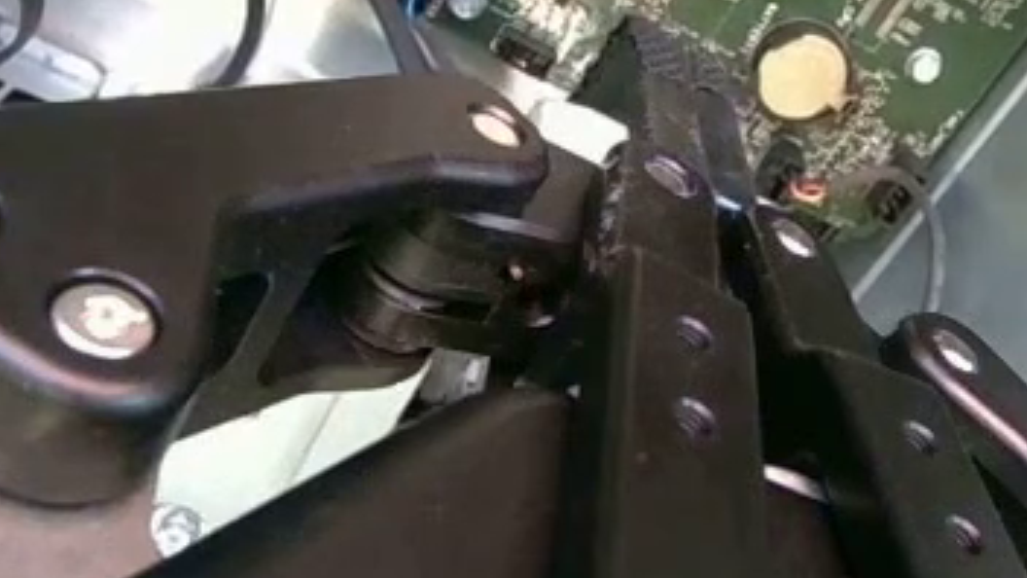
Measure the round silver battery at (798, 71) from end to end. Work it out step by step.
True size ≈ 2.2 cm
Edges: (751, 71), (853, 71)
Size in pixels = 853 − 751 = 102 px
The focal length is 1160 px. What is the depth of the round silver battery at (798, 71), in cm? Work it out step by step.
Depth = focal length × true size ÷ size in pixels = 1160 × 2.2 ÷ 102 = 25.0 cm
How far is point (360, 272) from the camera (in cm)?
10.9
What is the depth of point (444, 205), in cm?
10.7
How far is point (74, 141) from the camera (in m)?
0.081
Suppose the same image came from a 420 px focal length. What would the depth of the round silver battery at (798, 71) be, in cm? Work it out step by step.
Depth = focal length × true size ÷ size in pixels = 420 × 2.2 ÷ 102 = 9.1 cm
